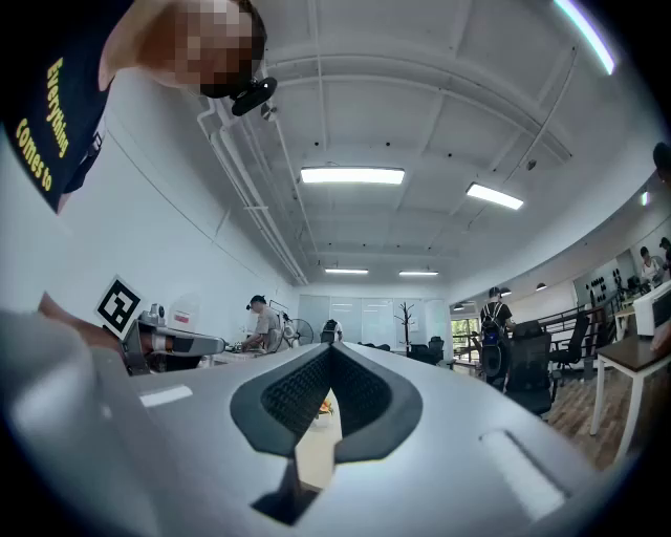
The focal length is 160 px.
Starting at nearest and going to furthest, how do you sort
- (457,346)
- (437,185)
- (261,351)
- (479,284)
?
1. (261,351)
2. (437,185)
3. (479,284)
4. (457,346)

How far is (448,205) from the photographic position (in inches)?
118.60

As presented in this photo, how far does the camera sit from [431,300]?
16.934 feet

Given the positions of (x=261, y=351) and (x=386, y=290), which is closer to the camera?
(x=261, y=351)

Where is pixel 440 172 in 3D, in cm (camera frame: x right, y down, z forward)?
(191.8, -170.1, 232.6)

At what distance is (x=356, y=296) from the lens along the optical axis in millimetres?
5387

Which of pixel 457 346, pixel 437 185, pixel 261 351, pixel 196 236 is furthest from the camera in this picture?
pixel 457 346

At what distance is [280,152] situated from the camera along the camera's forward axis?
2164 mm

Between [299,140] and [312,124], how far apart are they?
0.335 metres

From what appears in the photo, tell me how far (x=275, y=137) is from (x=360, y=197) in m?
1.981

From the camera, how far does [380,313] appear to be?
5144 millimetres

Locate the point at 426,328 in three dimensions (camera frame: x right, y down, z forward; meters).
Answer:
(3.116, 2.159, 4.805)

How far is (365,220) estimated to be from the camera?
373.5 cm

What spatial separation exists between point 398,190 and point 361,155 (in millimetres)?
1108

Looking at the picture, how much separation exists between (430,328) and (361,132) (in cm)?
580.9

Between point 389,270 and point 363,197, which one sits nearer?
point 363,197

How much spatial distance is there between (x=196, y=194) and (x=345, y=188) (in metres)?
2.525

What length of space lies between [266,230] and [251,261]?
75.5 centimetres

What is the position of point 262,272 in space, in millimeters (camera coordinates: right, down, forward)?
(-1639, 140, 3390)

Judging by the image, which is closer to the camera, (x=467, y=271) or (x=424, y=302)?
(x=467, y=271)

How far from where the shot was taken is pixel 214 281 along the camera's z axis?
1.934 metres

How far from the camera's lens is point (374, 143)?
6.610 ft

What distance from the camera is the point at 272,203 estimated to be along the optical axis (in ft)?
10.349
